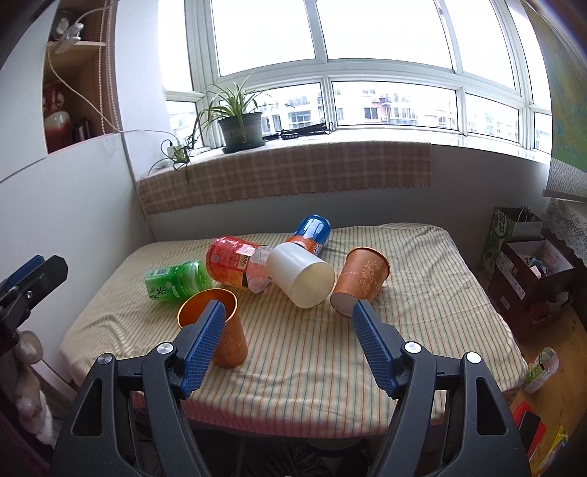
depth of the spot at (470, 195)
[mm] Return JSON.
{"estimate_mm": 509}
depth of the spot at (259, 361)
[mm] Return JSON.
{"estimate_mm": 251}
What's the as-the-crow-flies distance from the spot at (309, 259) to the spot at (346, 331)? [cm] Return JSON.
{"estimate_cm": 11}
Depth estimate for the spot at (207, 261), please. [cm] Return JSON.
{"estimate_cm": 36}
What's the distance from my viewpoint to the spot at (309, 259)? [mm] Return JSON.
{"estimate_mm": 298}
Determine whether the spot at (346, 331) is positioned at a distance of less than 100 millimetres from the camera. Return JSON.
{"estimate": false}
